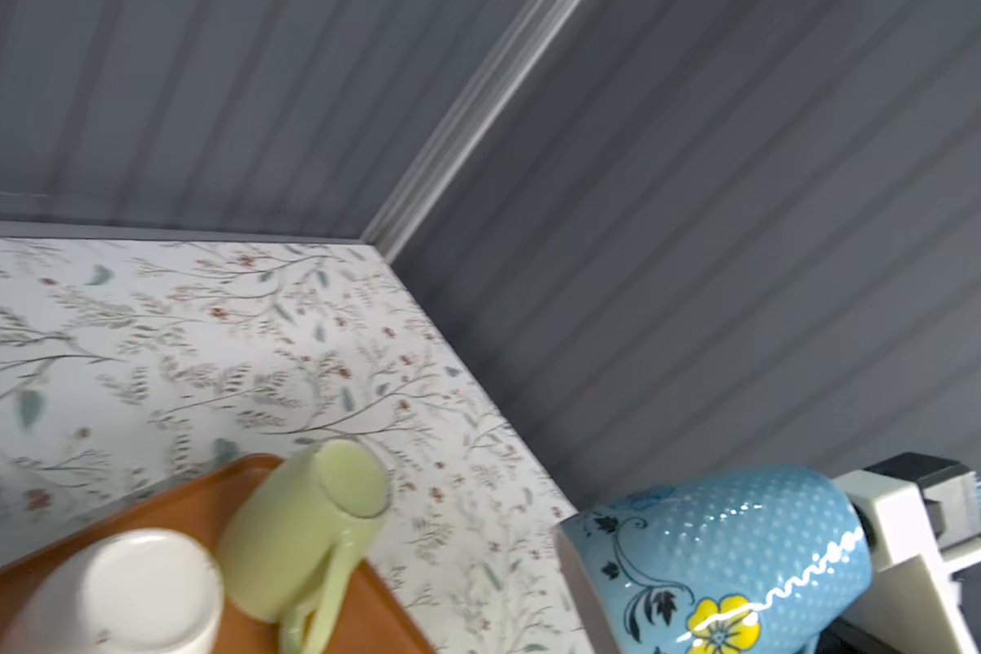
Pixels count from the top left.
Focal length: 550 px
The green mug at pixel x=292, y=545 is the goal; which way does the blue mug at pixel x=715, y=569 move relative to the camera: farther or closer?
Farther
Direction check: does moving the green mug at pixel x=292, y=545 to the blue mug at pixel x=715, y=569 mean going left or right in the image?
Right
